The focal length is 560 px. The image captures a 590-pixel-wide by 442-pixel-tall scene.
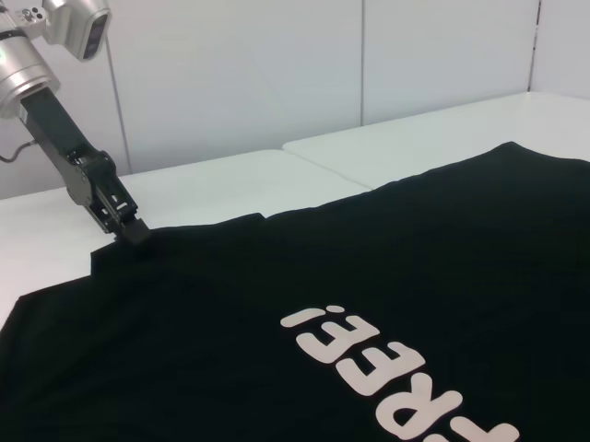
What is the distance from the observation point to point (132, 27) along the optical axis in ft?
2.46

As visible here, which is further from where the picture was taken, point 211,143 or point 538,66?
point 538,66

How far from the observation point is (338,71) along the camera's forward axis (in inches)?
36.14

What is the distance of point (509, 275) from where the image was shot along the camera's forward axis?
0.47 metres

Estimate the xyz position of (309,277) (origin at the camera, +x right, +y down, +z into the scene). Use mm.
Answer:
(7, 47, 474)

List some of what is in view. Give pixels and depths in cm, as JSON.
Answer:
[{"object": "pale wall", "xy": [277, 74], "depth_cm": 86.8}]

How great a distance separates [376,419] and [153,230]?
0.34m

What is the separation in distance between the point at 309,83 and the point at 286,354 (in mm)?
611

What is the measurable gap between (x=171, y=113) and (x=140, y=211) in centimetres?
22.6

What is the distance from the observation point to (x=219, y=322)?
16.33 inches

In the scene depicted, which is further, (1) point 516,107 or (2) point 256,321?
(1) point 516,107

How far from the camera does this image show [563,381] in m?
0.34

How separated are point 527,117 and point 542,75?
200mm

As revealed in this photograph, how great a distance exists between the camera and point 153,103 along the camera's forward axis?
79.8 centimetres

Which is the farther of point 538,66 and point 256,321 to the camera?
point 538,66

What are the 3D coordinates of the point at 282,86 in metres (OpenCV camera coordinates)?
(-0.029, -0.214, 0.880)

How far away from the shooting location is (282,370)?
36.1 cm

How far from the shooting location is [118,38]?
74.7cm
